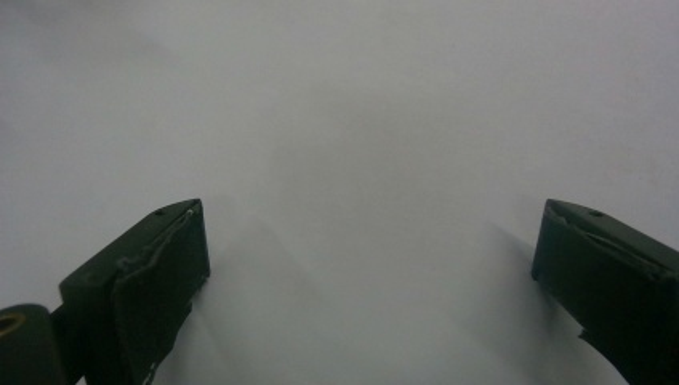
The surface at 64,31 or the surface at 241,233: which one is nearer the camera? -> the surface at 241,233
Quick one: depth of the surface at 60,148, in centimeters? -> around 12.7 centimeters
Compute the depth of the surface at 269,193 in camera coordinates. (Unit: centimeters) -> around 11.7 centimeters
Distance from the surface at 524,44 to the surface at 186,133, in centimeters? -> around 14.3 centimeters
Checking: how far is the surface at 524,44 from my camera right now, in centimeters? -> around 14.7 centimeters
